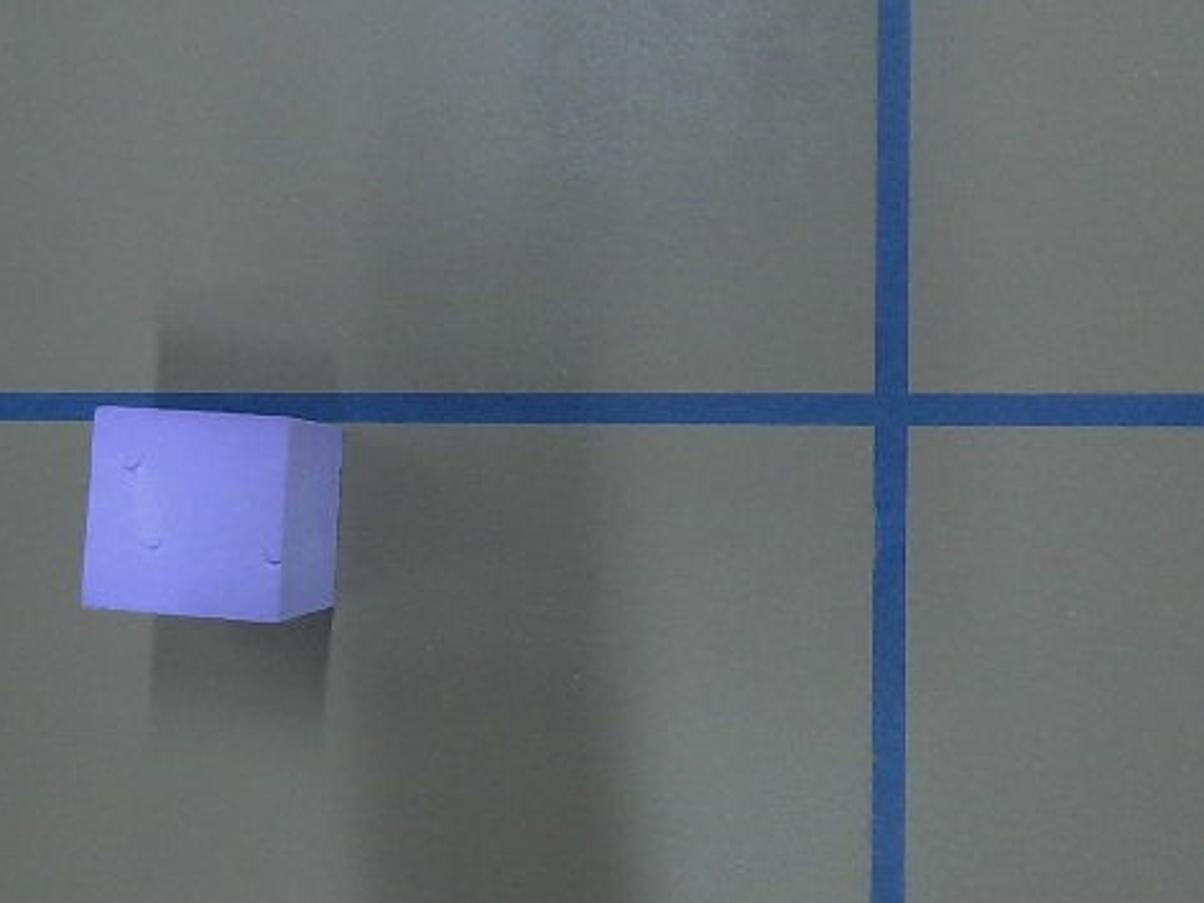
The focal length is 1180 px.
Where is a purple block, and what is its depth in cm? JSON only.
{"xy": [212, 513], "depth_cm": 34.6}
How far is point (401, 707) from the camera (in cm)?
39.6
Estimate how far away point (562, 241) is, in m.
0.394
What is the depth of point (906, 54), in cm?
37.9
